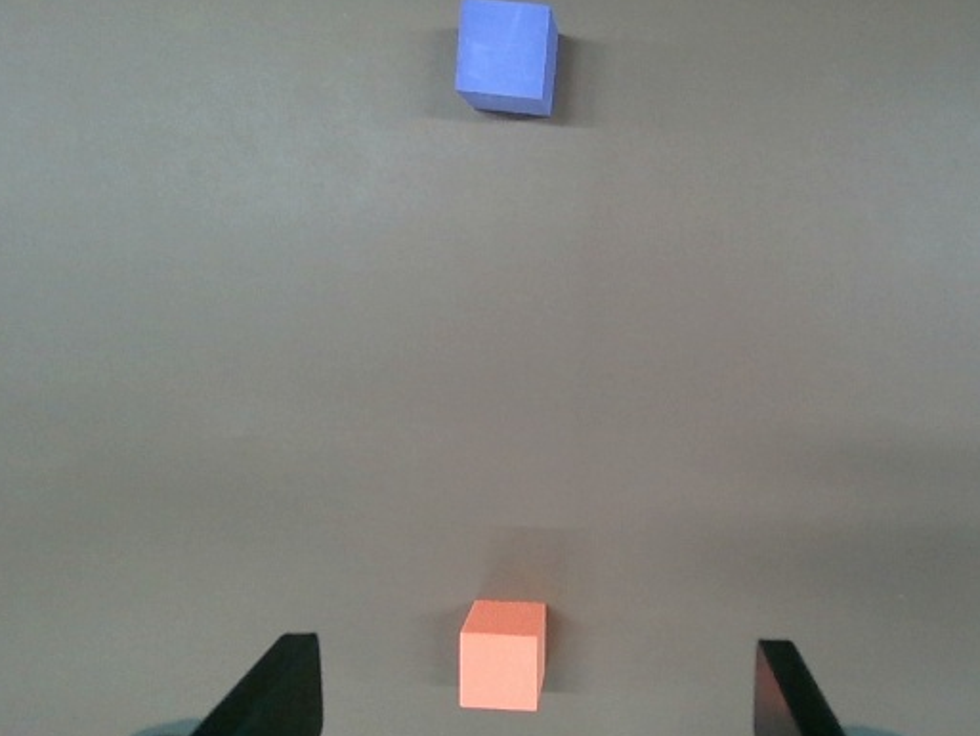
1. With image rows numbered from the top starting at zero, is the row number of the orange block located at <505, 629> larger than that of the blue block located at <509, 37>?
yes
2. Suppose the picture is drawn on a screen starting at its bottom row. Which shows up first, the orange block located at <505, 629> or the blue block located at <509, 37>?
the orange block
